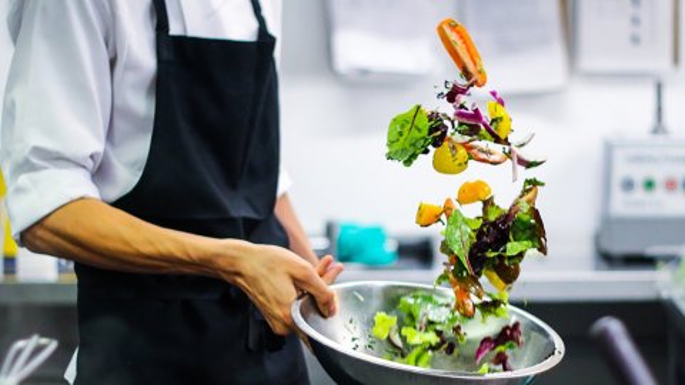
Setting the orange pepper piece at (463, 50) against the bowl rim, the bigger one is the bowl rim.
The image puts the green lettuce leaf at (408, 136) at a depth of 5 feet.
